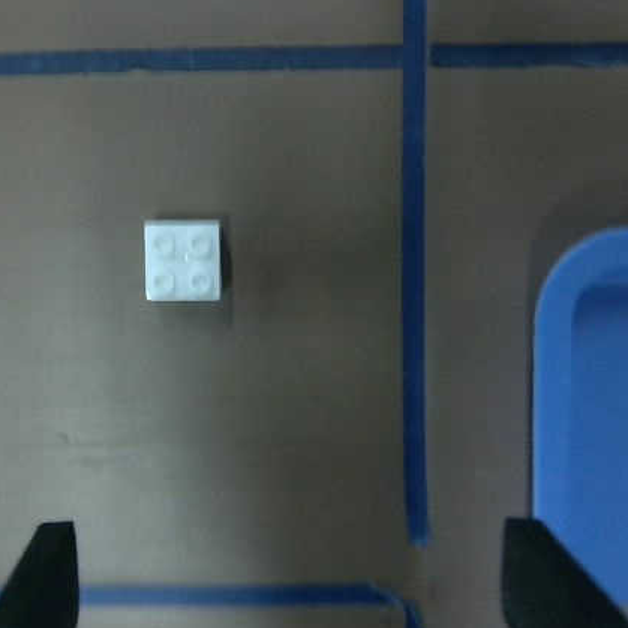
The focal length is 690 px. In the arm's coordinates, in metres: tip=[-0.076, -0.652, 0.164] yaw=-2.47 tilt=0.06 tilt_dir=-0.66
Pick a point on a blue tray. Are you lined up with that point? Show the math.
Blue tray: at (622, 478)
Going straight down, the gripper lands at: (273, 383)
Error right in the image ≈ 0.157 m
Error up in the image ≈ -0.045 m
Image right, in the arm's axes = (cos(yaw), sin(yaw)) = (cos(-2.47), sin(-2.47)) = (-0.783, -0.622)
Image up, in the arm's axes = (-sin(yaw), cos(yaw)) = (0.622, -0.783)
Move = error right × image right + error up × image up = 0.157 × (-0.783, -0.622) + (-0.045) × (0.622, -0.783) = (-0.151, -0.062) m
Goal = tip + move = (-0.076, -0.652) + (-0.151, -0.062) = (-0.227, -0.714) m
Distance to move = √((-0.151)² + (-0.062)²) = 0.163 m
Lined up (within 0.02 m)? 0.163 ≥ 0.02, so no
